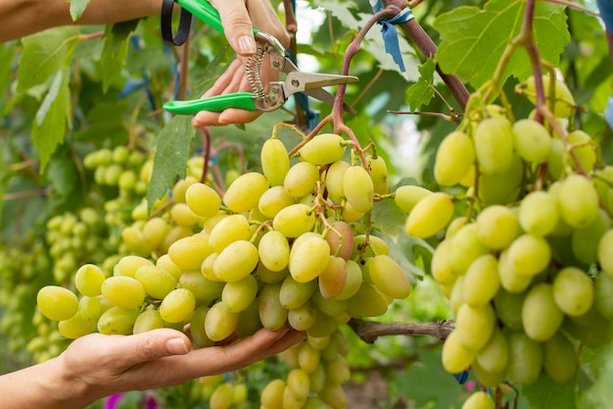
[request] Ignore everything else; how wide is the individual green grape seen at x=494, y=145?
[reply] 2.0 centimeters.
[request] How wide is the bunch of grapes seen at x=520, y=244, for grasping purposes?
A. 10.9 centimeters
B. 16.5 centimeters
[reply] A
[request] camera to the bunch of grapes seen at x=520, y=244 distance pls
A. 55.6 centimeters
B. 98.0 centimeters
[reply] A
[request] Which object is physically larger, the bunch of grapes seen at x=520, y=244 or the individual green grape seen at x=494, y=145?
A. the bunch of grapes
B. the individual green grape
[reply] A
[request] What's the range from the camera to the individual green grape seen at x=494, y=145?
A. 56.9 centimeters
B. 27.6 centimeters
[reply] A
